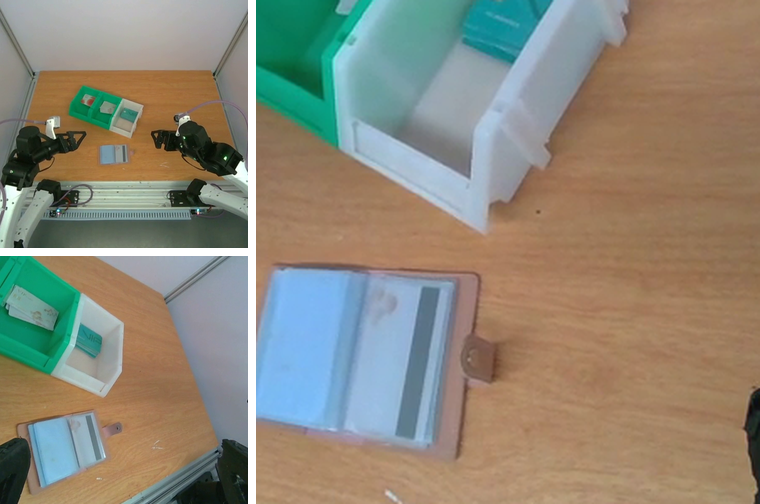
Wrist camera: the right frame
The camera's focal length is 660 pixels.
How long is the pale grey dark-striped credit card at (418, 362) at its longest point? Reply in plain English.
At its longest, the pale grey dark-striped credit card at (418, 362) measures roughly 9.2 cm.
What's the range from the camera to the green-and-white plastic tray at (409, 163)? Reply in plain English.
The camera's distance to the green-and-white plastic tray at (409, 163) comes out to 38.4 cm.
